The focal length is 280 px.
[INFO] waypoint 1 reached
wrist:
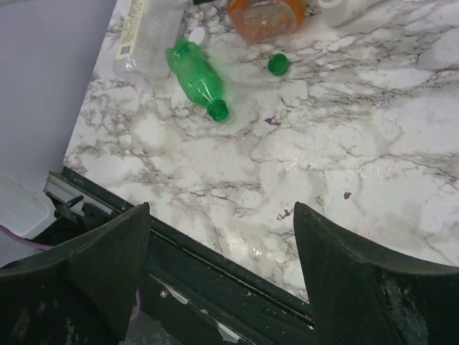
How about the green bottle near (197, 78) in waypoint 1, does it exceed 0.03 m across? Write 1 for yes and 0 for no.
1
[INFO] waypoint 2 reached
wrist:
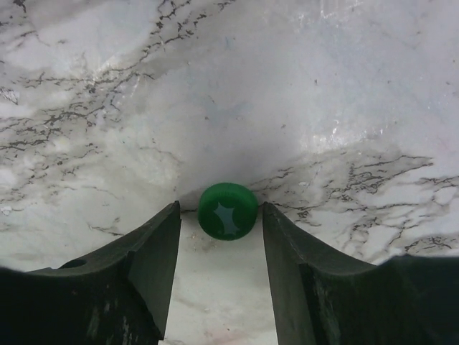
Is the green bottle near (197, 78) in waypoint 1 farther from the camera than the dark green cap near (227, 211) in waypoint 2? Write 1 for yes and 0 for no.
1
